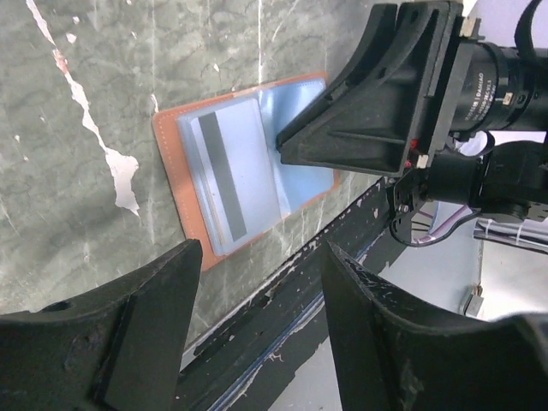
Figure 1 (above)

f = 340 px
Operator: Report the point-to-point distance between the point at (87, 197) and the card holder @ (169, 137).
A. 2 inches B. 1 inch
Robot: A.
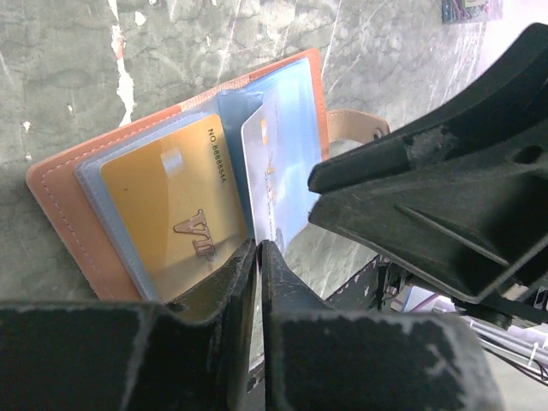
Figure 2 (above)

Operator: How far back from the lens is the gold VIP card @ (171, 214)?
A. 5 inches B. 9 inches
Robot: A.
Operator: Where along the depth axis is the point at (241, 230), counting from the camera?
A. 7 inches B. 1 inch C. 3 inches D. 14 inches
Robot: A.
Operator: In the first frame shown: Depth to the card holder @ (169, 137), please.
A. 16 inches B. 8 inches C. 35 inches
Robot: B.
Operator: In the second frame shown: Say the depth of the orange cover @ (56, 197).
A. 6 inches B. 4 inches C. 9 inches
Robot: B.
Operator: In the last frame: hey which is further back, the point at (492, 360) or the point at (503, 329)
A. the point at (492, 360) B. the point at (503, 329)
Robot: A.
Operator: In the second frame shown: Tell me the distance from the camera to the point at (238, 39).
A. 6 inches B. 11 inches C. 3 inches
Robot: A.
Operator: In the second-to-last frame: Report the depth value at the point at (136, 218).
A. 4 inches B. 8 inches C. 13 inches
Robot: B.
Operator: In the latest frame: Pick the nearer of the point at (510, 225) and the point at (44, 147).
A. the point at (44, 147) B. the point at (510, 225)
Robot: A.
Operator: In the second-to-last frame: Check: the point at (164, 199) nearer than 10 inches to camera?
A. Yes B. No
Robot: A.
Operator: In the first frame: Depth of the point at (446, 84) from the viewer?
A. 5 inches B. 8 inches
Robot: B.
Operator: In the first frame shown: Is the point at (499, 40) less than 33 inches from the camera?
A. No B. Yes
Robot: B.
